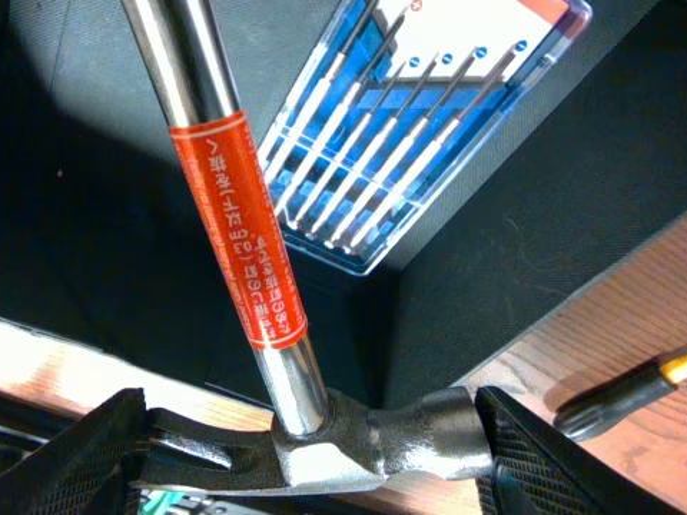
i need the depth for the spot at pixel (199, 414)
31.7 centimeters
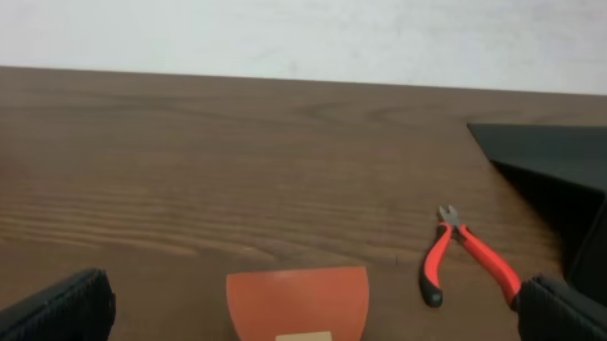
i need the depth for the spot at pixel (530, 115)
52.2 centimeters
